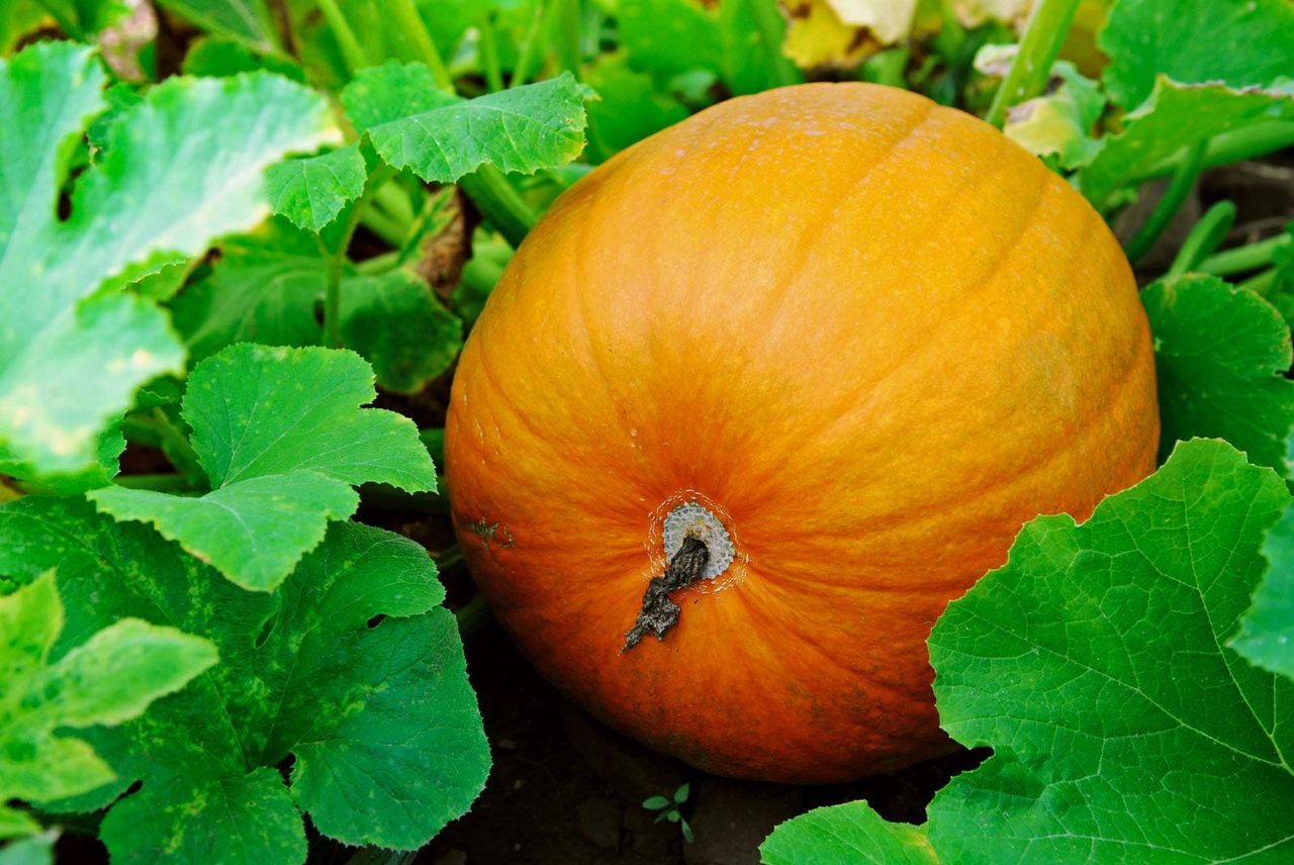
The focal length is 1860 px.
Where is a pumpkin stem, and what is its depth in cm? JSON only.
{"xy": [664, 586], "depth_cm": 92.4}
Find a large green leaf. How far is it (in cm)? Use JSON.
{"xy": [276, 458], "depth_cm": 85.8}
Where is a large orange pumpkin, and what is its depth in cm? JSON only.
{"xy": [787, 420], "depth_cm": 88.7}
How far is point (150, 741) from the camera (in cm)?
80.0
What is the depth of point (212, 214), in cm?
70.7
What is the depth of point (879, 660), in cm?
90.5
